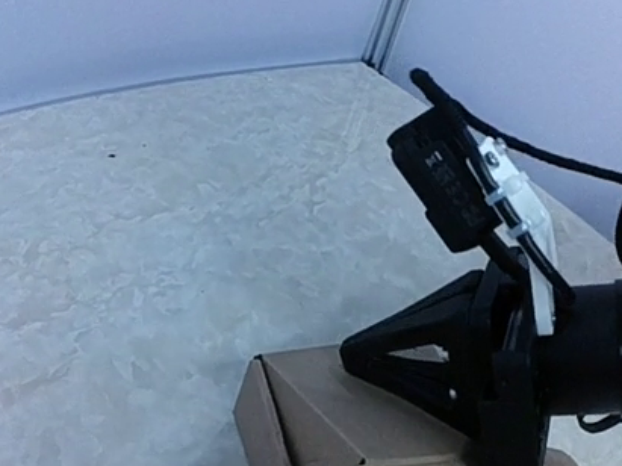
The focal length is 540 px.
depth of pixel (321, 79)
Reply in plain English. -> In camera coordinates, pixel (321, 79) has a depth of 72.2 cm.
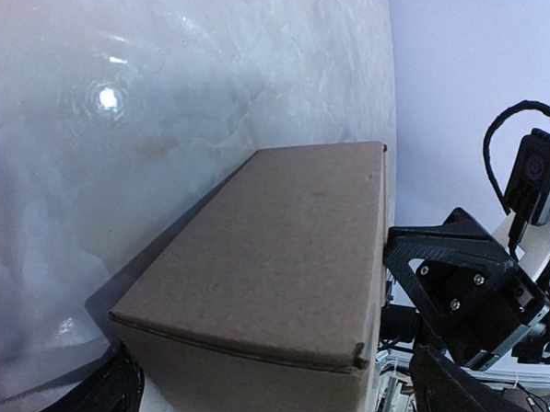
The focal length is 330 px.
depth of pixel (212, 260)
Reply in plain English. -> In camera coordinates, pixel (212, 260) has a depth of 8.8 cm.
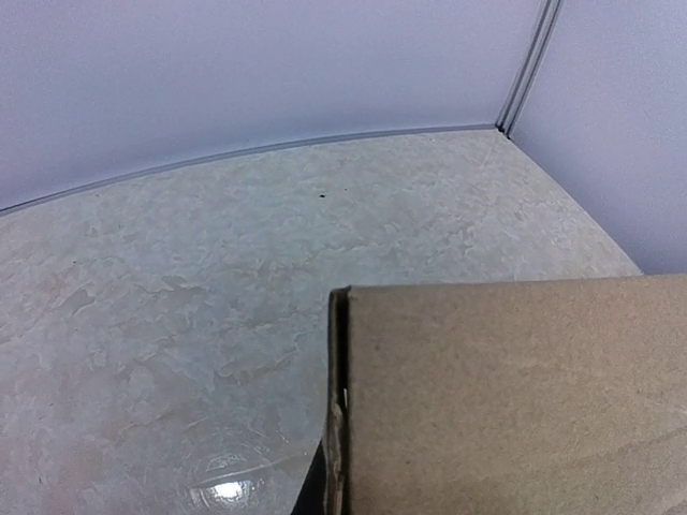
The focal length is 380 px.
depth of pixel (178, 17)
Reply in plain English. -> In camera coordinates, pixel (178, 17) has a depth of 37.2 cm.
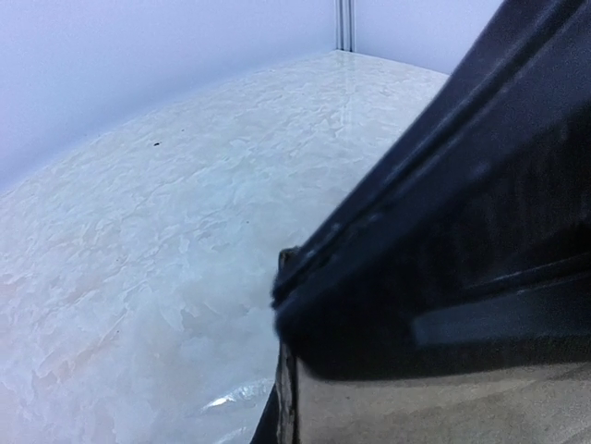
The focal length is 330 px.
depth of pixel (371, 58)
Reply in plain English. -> In camera coordinates, pixel (371, 58) has a depth of 56.1 cm.
